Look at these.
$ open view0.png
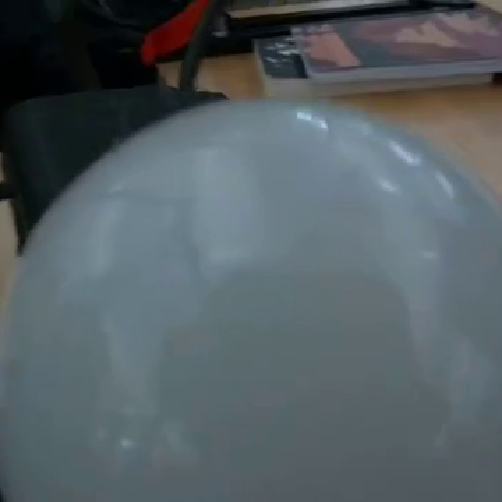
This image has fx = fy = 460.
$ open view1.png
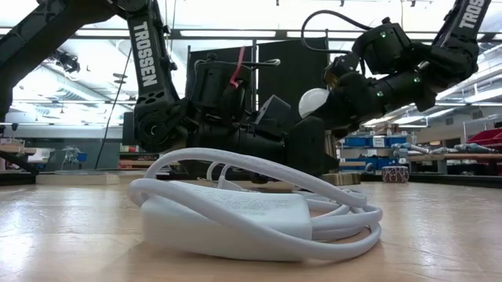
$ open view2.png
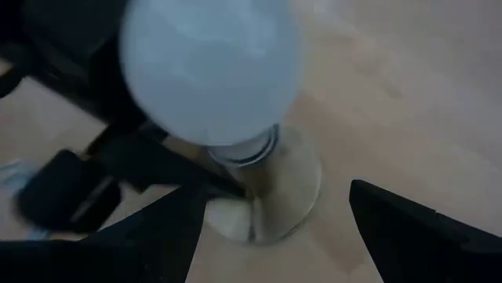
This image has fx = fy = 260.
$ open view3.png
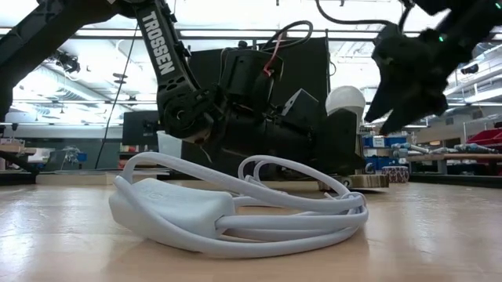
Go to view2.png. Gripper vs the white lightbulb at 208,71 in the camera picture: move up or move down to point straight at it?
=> up
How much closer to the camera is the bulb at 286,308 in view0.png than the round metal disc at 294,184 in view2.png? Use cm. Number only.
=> 15.4
